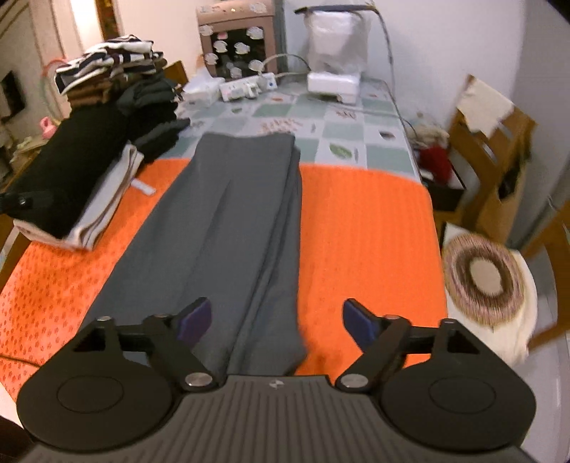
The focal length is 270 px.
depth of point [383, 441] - 37 millimeters.
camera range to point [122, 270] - 307 millimeters.
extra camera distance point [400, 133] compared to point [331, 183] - 119 millimeters.
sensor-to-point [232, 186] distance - 387 millimeters.
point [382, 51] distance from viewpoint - 795 millimeters.
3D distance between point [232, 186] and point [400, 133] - 438 millimeters.
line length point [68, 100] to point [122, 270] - 484 millimeters.
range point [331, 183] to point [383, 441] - 428 millimeters.
